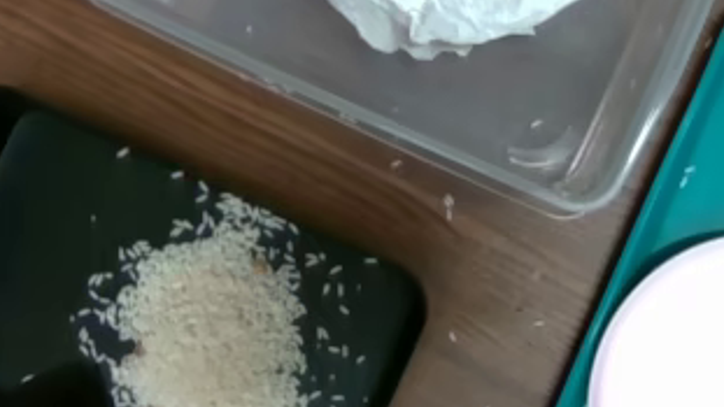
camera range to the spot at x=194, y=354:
443 millimeters.
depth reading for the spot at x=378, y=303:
430 millimeters.
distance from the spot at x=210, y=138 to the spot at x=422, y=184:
124 millimeters.
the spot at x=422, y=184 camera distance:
429 millimeters.
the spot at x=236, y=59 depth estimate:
395 millimeters.
